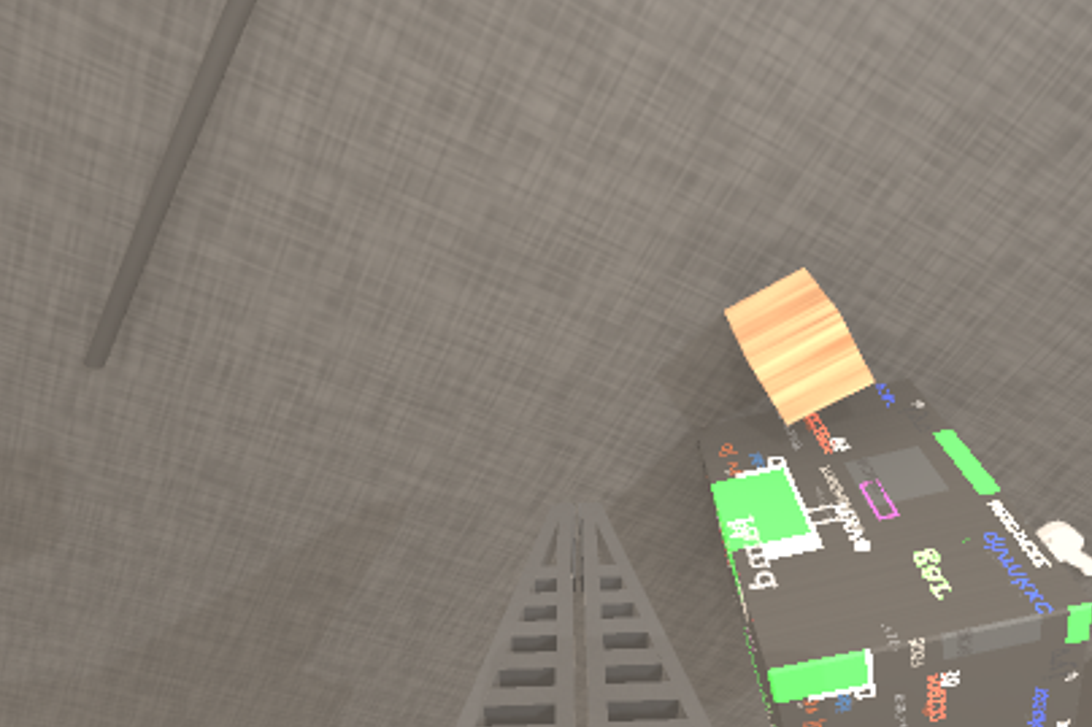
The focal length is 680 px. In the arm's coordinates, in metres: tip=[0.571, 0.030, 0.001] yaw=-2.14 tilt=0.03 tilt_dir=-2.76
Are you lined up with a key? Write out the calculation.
Key: at (1069, 547)
Going straight down, the gripper lands at: (566, 339)
Offset right in the picture: about 0.214 m
Offset up in the picture: about -0.114 m
Picture right, in the arm's axes = (cos(yaw), sin(yaw)) = (cos(-2.14), sin(-2.14)) = (-0.539, -0.842)
Picture up, in the arm's axes = (-sin(yaw), cos(yaw)) = (0.842, -0.539)
Move = offset right * picture right + offset up * picture up = 0.214 * (-0.539, -0.842) + (-0.114) * (0.842, -0.539) = (-0.211, -0.119) m
Target = tip + move = (0.571, 0.030) + (-0.211, -0.119) = (0.360, -0.089) m
Distance to move = sqrt((-0.211)^2 + (-0.119)^2) = 0.242 m
Lined up (within 0.02 m)? 0.242 >= 0.02, so no
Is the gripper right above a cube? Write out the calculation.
Cube: at (798, 347)
Going straight down, the gripper lands at: (566, 339)
Offset right in the picture: about 0.069 m
Offset up in the picture: about 0.012 m
Picture right, in the arm's axes = (cos(yaw), sin(yaw)) = (cos(-2.14), sin(-2.14)) = (-0.539, -0.842)
Picture up, in the arm's axes = (-sin(yaw), cos(yaw)) = (0.842, -0.539)
Move = offset right * picture right + offset up * picture up = 0.069 * (-0.539, -0.842) + 0.012 * (0.842, -0.539) = (-0.027, -0.065) m
Target = tip + move = (0.571, 0.030) + (-0.027, -0.065) = (0.544, -0.035) m
Distance to move = sqrt((-0.027)^2 + (-0.065)^2) = 0.070 m
Lined up (within 0.02 m)? 0.070 >= 0.02, so no
